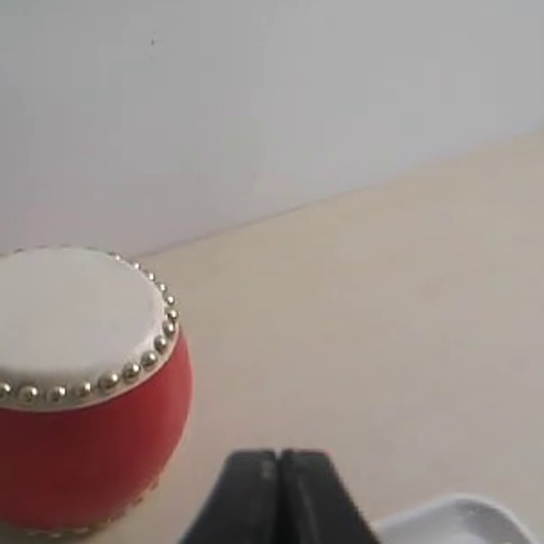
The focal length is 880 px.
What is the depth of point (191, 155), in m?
0.66
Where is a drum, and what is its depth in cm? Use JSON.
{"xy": [51, 386], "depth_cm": 40.5}
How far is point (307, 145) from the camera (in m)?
0.72
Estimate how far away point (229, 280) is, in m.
0.66
